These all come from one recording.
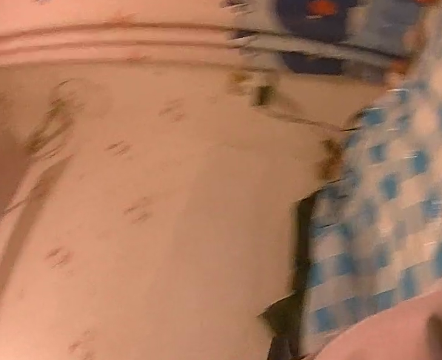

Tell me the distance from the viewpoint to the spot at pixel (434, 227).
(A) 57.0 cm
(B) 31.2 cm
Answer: (A) 57.0 cm
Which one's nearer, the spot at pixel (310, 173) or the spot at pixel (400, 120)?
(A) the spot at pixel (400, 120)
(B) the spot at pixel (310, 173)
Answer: (A) the spot at pixel (400, 120)
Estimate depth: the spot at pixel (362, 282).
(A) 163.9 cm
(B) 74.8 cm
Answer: (B) 74.8 cm
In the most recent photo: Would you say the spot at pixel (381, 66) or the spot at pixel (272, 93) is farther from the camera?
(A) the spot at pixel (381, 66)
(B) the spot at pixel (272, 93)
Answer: (B) the spot at pixel (272, 93)
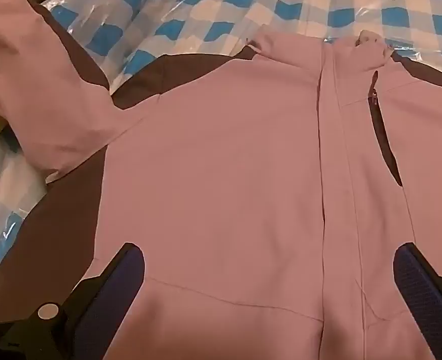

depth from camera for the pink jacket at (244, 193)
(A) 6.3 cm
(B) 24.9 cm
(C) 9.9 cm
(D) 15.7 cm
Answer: (B) 24.9 cm
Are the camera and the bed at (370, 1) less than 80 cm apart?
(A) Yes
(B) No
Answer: (A) Yes
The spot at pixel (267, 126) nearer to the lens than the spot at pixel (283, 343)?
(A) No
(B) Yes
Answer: (A) No
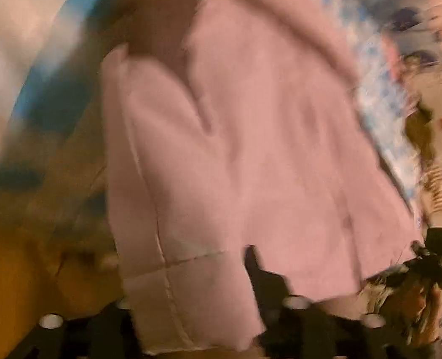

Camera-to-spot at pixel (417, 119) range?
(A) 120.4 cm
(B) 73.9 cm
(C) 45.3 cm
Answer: (A) 120.4 cm
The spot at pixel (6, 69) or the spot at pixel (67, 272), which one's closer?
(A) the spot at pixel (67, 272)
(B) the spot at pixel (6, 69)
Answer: (B) the spot at pixel (6, 69)
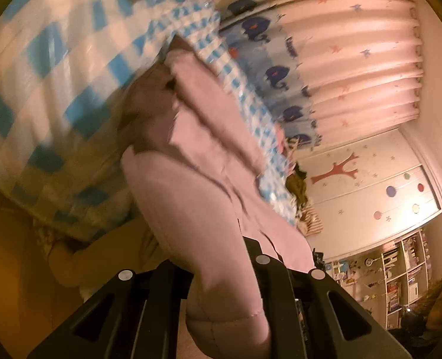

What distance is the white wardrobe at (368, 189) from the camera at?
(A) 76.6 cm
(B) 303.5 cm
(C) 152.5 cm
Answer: (C) 152.5 cm
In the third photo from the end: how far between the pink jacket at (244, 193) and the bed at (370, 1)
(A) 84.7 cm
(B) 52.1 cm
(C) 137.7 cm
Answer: (B) 52.1 cm
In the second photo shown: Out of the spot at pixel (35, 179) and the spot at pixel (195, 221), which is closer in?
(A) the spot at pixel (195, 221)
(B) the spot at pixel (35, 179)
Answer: (A) the spot at pixel (195, 221)
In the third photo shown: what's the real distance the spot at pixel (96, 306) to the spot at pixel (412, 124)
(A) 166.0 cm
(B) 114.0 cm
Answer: (A) 166.0 cm
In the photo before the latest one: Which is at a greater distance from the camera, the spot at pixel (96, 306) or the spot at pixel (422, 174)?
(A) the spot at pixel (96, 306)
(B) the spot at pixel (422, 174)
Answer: (B) the spot at pixel (422, 174)
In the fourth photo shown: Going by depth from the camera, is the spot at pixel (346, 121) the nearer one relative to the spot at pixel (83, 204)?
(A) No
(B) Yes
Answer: (A) No
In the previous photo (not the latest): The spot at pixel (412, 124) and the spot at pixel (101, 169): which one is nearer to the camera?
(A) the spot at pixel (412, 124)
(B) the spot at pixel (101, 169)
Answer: (B) the spot at pixel (101, 169)
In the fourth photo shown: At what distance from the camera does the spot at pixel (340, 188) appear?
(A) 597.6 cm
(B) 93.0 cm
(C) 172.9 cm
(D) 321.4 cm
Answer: (C) 172.9 cm
